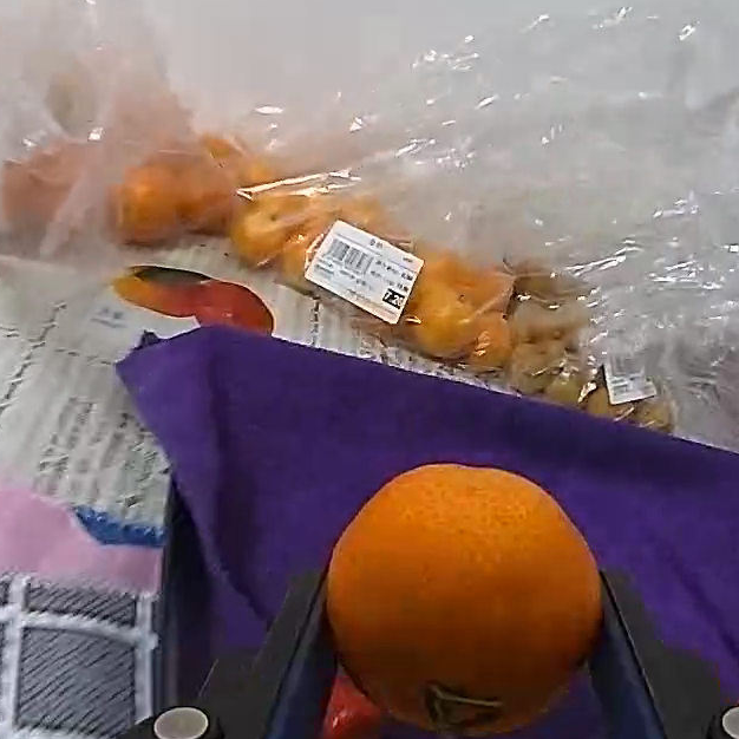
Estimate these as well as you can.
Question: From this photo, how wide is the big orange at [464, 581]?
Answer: 4.0 cm

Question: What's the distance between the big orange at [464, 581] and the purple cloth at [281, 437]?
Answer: 19.1 cm

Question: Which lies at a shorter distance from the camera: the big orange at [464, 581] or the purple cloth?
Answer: the big orange

